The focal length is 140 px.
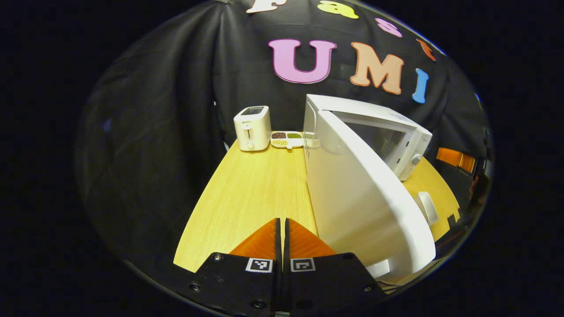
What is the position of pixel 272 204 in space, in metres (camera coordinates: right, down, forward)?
(-0.023, 0.130, 0.348)

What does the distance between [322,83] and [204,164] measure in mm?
747

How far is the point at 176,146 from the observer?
405mm

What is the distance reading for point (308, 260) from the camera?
0.200 feet

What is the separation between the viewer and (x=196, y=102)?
513 mm

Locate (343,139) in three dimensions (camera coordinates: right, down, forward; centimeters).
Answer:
(8.2, -3.2, 17.4)

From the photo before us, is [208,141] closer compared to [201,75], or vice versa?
[201,75]

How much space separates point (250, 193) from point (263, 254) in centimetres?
31.3

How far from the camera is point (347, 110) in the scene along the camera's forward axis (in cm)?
30.5

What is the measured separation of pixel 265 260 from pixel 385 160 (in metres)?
0.54

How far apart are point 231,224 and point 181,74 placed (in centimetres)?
65.5

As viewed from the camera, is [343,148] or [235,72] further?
[235,72]

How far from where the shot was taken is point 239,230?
0.27 meters

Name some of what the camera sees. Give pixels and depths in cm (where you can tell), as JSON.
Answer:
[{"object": "white toaster", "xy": [252, 128], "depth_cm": 51.3}, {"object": "table", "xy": [246, 193], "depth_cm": 37.6}, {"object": "open door", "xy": [361, 193]}]

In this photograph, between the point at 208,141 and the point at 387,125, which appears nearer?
the point at 387,125

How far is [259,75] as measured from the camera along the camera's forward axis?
58.5 centimetres

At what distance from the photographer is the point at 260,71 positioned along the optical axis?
22.54 inches

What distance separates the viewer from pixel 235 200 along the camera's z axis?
13.84 inches
